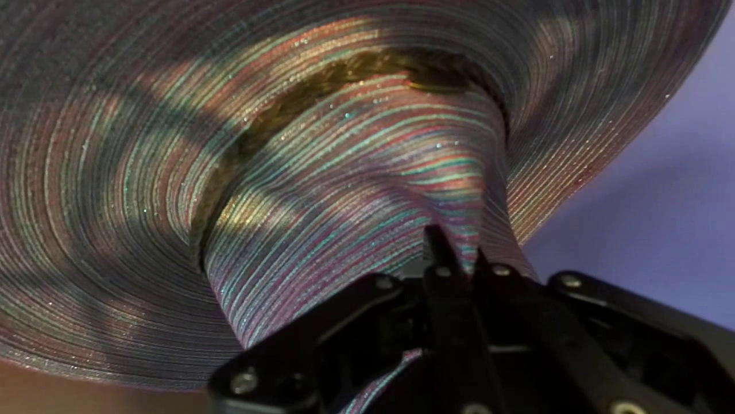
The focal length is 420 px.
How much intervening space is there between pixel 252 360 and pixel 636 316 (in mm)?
93

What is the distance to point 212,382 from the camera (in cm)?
8.6

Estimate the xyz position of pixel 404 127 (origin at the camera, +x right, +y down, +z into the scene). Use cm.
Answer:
(1.5, -3.5, 18.1)

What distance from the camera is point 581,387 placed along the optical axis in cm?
7.4

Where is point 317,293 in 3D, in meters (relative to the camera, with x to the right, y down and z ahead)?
(-0.022, 0.034, 0.171)

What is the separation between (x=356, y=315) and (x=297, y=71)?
0.12 metres

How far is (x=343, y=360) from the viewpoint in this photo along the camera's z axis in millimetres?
107

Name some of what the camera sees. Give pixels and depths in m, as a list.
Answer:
- hat (344, 207): 0.174 m

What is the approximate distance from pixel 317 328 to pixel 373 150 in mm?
97

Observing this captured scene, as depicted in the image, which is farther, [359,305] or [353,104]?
[353,104]

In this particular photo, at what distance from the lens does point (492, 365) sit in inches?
3.19

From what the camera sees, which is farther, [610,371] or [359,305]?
[359,305]

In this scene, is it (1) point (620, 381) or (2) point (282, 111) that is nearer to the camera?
(1) point (620, 381)

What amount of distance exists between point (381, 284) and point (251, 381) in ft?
0.15

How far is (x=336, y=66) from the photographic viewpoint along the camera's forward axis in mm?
183

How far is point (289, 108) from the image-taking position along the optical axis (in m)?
0.18

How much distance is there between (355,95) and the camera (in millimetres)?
183

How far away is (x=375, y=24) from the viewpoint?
181mm
